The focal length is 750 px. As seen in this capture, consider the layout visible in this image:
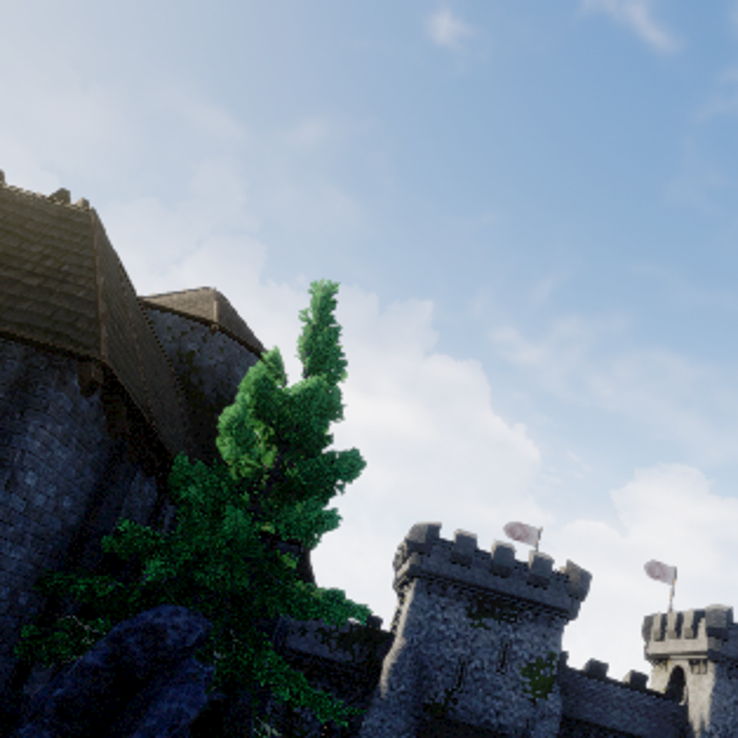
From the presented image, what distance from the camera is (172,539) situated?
12.2 metres

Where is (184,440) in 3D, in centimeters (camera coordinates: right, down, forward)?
(-443, 181, 1900)

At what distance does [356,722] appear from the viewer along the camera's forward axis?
46.4 meters

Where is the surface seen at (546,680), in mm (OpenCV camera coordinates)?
(11022, 19156, 44867)

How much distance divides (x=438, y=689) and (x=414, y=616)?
14.4ft

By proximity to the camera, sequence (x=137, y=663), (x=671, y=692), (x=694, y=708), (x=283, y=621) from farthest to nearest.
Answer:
(x=671, y=692) > (x=694, y=708) > (x=283, y=621) > (x=137, y=663)

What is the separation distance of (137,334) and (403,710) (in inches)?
1394

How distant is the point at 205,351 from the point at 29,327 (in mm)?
13756

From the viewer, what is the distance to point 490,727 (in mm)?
43777

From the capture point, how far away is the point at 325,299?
49.7ft

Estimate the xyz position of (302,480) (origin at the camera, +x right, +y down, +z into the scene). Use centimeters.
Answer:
(-111, 199, 1337)

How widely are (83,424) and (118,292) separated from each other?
3.06 m

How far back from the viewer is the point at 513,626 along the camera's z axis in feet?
151

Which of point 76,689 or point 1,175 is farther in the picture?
point 1,175

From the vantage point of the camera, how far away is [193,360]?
24.3 m

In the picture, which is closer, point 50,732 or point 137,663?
point 50,732

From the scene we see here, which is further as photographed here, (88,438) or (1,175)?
(1,175)

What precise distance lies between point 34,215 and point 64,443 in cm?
417

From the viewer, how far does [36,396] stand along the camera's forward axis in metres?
10.8

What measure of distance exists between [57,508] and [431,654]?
3750cm

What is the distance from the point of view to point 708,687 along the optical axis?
150ft

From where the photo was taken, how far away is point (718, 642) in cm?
4569

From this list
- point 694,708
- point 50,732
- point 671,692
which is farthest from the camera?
point 671,692
